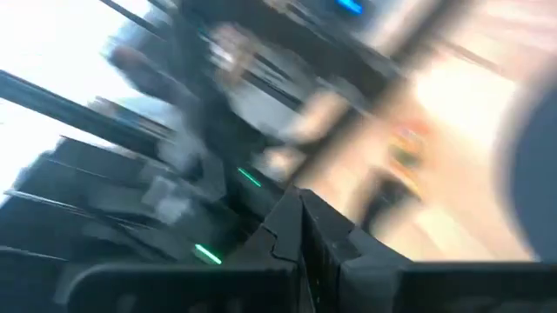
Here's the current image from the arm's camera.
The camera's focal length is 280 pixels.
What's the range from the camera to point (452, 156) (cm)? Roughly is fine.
Roughly 42 cm from the viewpoint.
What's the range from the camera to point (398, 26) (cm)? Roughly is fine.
Roughly 61 cm from the viewpoint.
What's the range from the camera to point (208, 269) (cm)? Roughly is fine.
Roughly 3 cm from the viewpoint.
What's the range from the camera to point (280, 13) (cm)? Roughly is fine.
Roughly 47 cm from the viewpoint.
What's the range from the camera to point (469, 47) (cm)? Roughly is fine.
Roughly 47 cm from the viewpoint.
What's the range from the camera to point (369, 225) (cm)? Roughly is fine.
Roughly 49 cm from the viewpoint.
